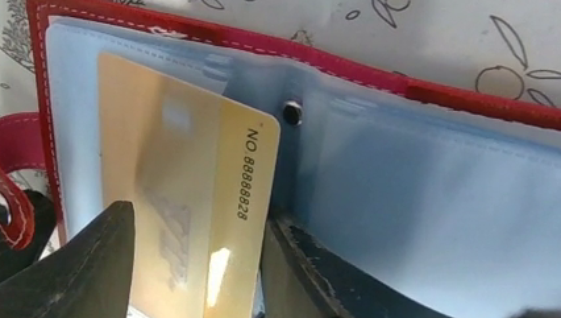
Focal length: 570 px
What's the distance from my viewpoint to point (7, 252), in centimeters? 16.2 centimeters
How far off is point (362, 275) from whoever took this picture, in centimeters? 9.8 centimeters
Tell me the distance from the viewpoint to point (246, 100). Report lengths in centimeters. 12.8 centimeters
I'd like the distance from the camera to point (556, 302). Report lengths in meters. 0.118 meters
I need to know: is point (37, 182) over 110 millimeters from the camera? yes
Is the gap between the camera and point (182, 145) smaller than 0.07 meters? no
